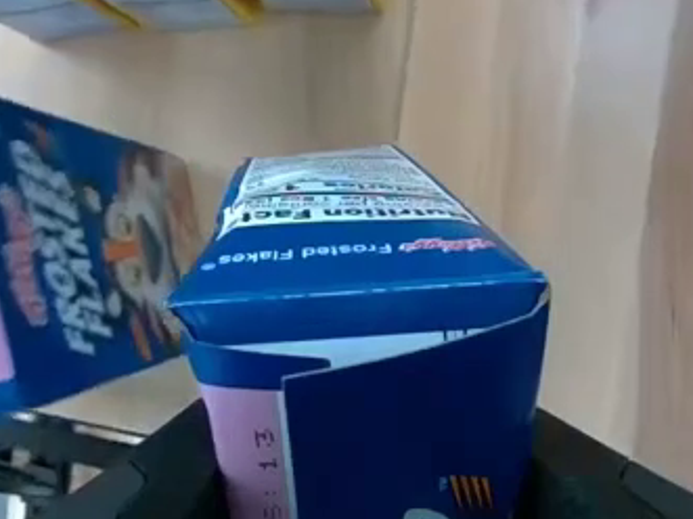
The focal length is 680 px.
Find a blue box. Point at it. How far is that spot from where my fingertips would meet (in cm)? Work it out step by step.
Where the fingertips would meet: pixel (364, 406), depth ≈ 11.0 cm
Blue box: pixel (361, 304), depth ≈ 6.8 cm
Forward = object depth - fingertip depth = 6.8 - 11.0 = -4.2 cm
Right of the fingertips ≈ -0.4 cm
Down from the fingertips ≈ -1.7 cm
Straight-line distance = √(forward² + right² + down²) = √((-4.2)² + (-0.4)² + (-1.7)²) = 4.5 cm
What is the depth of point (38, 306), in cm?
15.4
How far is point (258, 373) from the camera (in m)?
0.07
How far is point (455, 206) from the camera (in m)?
0.09
